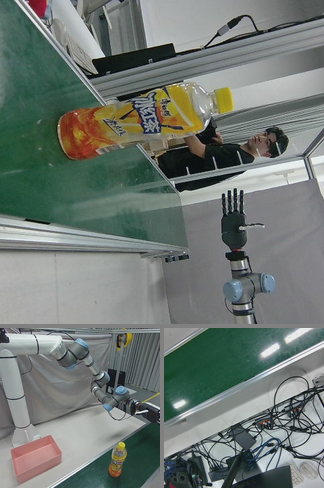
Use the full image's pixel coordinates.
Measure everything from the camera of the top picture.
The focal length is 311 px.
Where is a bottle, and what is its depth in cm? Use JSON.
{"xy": [137, 121], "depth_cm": 37.6}
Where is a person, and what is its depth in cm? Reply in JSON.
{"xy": [225, 152], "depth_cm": 208.9}
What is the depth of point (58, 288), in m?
0.700
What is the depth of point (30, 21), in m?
0.385
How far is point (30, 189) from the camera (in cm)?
31.4
